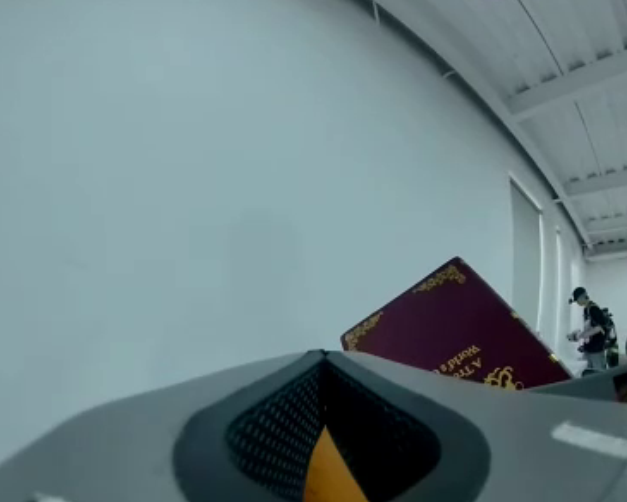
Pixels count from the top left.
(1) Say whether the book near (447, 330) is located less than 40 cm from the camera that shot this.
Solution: yep
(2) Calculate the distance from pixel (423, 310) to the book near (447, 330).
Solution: roughly 3.5 cm
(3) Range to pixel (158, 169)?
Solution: roughly 63.0 cm
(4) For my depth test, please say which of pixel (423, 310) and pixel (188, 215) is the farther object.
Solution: pixel (188, 215)
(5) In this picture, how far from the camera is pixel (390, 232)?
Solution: roughly 100.9 cm
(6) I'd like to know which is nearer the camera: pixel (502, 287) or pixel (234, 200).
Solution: pixel (234, 200)
